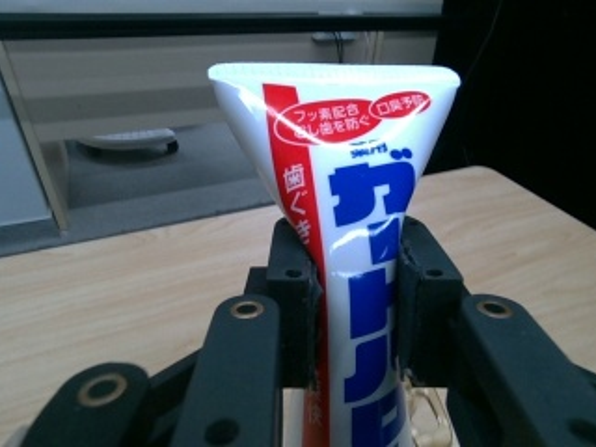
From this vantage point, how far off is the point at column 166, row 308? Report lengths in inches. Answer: 14.2
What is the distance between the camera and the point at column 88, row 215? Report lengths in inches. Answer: 60.0
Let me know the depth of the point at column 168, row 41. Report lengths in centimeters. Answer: 123.9
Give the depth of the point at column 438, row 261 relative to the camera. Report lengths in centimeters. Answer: 8.2
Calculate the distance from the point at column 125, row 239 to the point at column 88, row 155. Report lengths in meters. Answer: 1.714
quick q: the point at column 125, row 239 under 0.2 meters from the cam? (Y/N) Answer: N
